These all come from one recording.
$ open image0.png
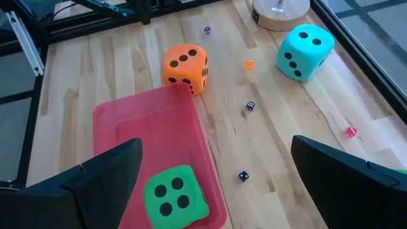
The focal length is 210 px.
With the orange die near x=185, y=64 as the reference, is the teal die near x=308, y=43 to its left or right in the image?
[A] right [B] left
[A] right
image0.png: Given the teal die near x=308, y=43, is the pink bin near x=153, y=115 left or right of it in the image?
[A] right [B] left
[B] left
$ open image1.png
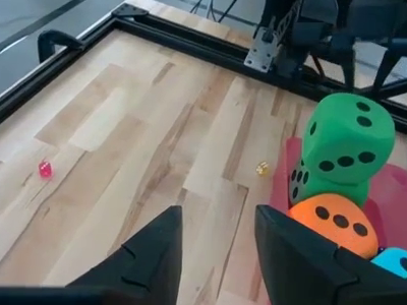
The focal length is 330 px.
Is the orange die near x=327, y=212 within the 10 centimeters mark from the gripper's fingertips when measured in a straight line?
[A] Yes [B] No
[B] No
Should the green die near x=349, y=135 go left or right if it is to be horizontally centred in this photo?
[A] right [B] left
[B] left
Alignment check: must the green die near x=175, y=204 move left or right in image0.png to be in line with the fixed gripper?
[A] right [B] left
[A] right
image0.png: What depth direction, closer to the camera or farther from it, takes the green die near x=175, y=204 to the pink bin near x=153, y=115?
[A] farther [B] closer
[A] farther
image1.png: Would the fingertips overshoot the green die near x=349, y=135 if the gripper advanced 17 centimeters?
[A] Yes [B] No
[B] No
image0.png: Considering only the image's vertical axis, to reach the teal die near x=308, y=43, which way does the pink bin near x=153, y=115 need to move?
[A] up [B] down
[A] up
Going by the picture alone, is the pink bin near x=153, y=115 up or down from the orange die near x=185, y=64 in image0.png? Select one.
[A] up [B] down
[B] down
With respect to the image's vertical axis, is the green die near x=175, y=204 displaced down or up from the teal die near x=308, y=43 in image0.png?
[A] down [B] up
[A] down
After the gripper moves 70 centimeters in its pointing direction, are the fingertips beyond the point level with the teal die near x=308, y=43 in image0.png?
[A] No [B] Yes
[B] Yes
